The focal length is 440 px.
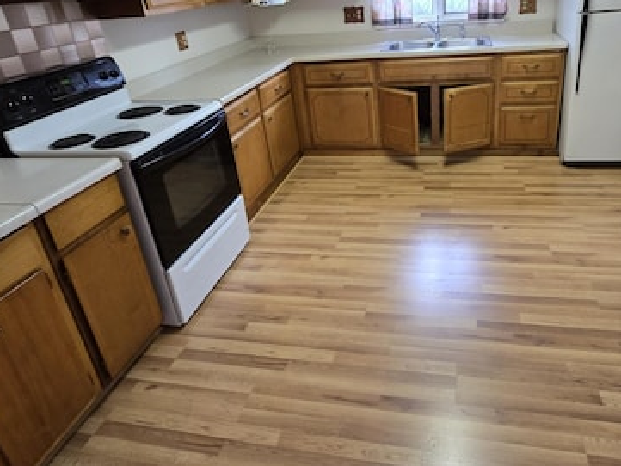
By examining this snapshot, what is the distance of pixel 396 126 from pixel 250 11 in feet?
5.74

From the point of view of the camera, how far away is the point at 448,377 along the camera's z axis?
1726 mm

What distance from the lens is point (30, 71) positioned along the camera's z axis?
81.9 inches

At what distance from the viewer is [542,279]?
2.07 meters

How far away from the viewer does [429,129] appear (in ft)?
12.3

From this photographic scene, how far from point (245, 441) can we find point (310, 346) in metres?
0.44

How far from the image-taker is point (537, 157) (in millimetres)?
3205

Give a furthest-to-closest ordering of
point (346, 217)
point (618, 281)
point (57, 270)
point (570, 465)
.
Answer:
point (346, 217) → point (618, 281) → point (57, 270) → point (570, 465)

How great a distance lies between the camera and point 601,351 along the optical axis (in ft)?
5.52

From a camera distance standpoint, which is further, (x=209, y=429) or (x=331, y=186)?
(x=331, y=186)

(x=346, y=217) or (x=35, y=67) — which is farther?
(x=346, y=217)

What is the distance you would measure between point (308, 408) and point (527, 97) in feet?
8.62

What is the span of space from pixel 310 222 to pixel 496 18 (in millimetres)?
2266

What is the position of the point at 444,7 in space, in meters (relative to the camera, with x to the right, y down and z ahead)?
(1.14, -1.90, 3.35)

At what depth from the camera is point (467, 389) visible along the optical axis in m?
1.67

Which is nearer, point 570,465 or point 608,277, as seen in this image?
point 570,465

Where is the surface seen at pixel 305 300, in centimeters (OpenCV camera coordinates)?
(0, 31, 225)

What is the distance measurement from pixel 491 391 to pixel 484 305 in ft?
1.49

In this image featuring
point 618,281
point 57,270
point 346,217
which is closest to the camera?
point 57,270

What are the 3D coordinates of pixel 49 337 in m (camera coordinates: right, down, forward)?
(-0.82, 0.32, 1.62)

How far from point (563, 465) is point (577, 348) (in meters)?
0.50

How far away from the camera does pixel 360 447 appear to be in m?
1.57

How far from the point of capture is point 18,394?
61.0 inches
